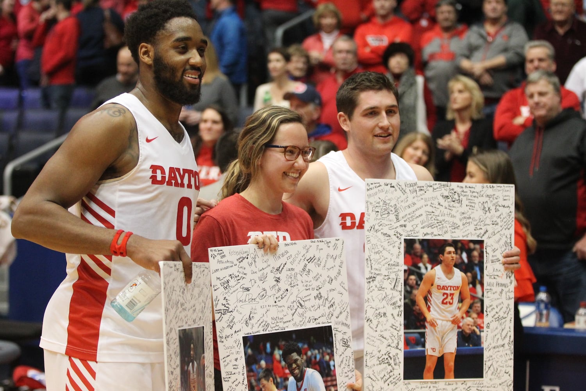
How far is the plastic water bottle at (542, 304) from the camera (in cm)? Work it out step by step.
Endpoints: (543, 285), (542, 327)
Physical size ≈ 28.0 cm
Apparent size = √((543 - 542)² + (327 - 285)²) = 42 px
Focal length ≈ 700 px
Depth = focal length · physical size / apparent size = 700 · 28.0 / 42 = 466.7 cm
